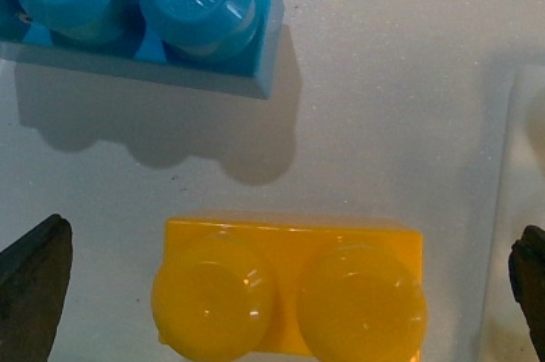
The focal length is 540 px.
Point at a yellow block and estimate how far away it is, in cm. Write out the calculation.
Position in the image: (325, 287)
Edges: (152, 286), (425, 301)
Apparent size = √((425 - 152)² + (301 - 286)²) = 273 px
Actual size ≈ 5.7 cm
Depth = focal length × actual size / apparent size = 540 × 5.7 / 273 = 11.3 cm
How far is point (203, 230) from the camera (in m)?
0.13
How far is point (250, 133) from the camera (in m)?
0.18
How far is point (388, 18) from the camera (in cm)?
17.9
